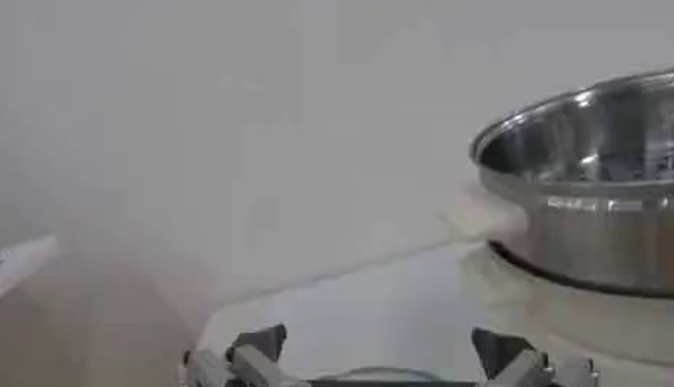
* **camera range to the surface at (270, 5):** 65 cm
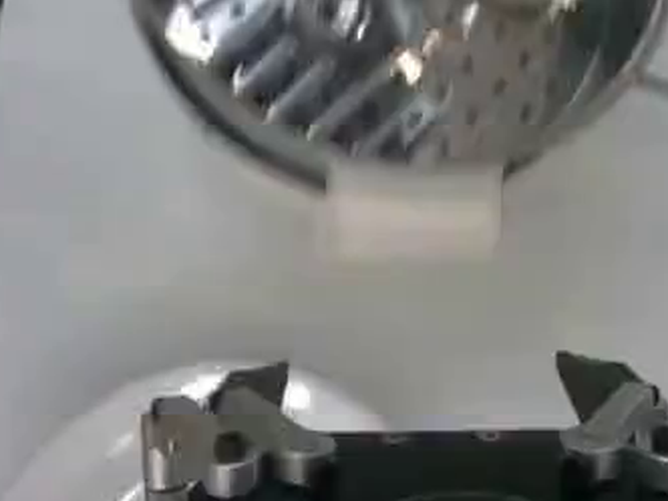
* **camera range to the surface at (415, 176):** 30 cm
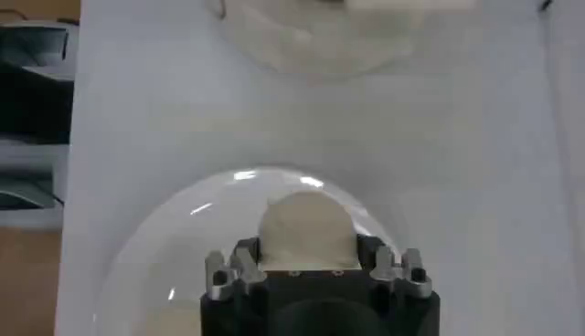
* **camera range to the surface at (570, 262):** 35 cm
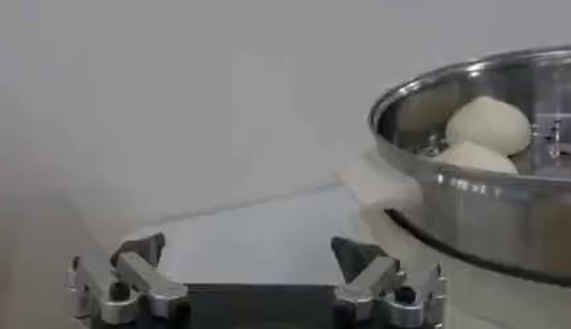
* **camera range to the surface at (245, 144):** 73 cm
